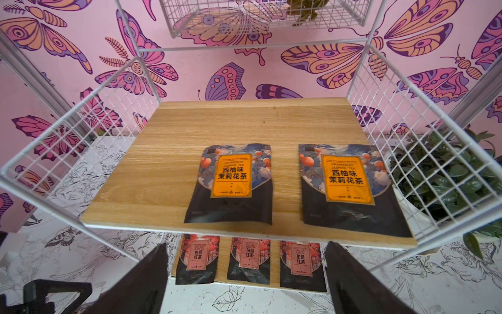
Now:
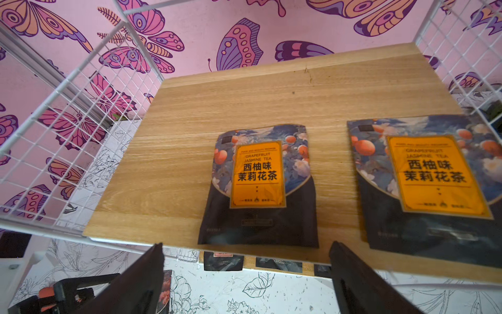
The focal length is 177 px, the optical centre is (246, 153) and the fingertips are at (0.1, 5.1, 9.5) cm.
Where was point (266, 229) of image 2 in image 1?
[235, 211]
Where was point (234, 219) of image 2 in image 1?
[213, 205]
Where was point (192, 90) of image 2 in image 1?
[185, 113]
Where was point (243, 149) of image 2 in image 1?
[223, 158]
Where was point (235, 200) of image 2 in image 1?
[215, 192]
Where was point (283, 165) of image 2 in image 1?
[252, 170]
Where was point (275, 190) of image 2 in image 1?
[245, 186]
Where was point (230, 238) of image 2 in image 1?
[209, 218]
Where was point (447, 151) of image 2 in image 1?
[355, 166]
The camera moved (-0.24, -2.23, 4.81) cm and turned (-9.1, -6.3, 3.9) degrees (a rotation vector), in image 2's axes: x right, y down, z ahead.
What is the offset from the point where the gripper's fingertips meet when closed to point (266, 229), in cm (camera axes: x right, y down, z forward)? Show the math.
In image 1: (235, 211)
Lens distortion: small
Without the rotation = (235, 211) rotated by (9.1, 6.3, -3.9) degrees = (257, 181)
Disparity in y = 181 − 229 = -48 px
Pixels from centre = 181 − 153 = 28 px
Depth = (focal length × move down − pixels from centre × move ahead) / disparity = (177 × (-2.23) − 28 × 4.81) / (-48) = (-394.71 − 134.68) / (-48) = -529.39 / (-48) = 11.0 cm
Right of the camera ≈ 1.2 cm
Down from the camera ≈ 4.4 cm
Offset = (right, down, depth) − fingertips = (1.2, 4.4, 11.0) − (0.1, 5.1, 9.5) = (1.1, -0.7, 1.5) cm
Would closing now pinch that exact spot? no
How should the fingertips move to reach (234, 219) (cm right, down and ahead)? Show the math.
In image 1: (213, 205)
Lens distortion: small
Without the rotation = (213, 205) rotated by (9.1, 6.3, -3.9) degrees = (236, 176)
Disparity in y = 176 − 219 = -43 px
Pixels from centre = 176 − 153 = 23 px
Depth = (focal length × move down − pixels from centre × move ahead) / disparity = (177 × (-2.23) − 23 × 4.81) / (-43) = (-394.71 − 110.63) / (-43) = -505.34 / (-43) = 11.8 cm
Right of the camera ≈ -0.8 cm
Down from the camera ≈ 4.1 cm
Offset = (right, down, depth) − fingertips = (-0.8, 4.1, 11.8) − (0.1, 5.1, 9.5) = (-0.9, -1.0, 2.3) cm
Would closing now pinch that exact spot? no
